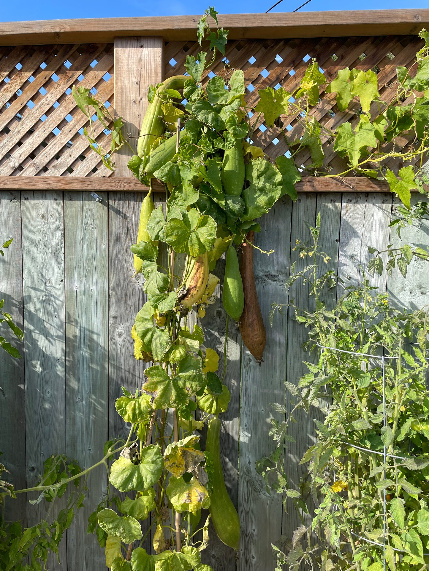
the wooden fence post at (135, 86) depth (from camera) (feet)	5.3
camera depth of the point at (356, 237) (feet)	5.3
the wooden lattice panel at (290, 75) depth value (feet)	5.3
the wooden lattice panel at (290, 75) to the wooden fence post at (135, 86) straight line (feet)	1.6
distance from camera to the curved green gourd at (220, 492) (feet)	5.1
